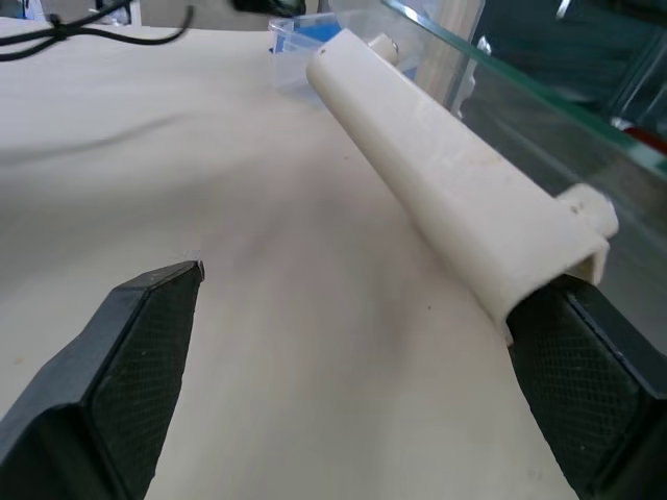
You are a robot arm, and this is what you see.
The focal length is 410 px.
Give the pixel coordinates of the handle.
(449, 199)
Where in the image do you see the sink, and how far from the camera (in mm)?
There isn't a sink in this view.
